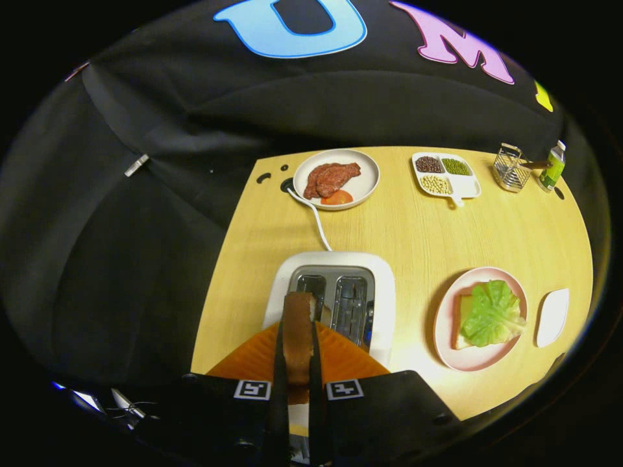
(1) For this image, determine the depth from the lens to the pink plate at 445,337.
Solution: About 0.245 metres from the camera.
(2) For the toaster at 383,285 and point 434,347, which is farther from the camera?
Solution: Point 434,347, I'd say.
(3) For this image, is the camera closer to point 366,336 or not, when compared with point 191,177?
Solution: Yes.
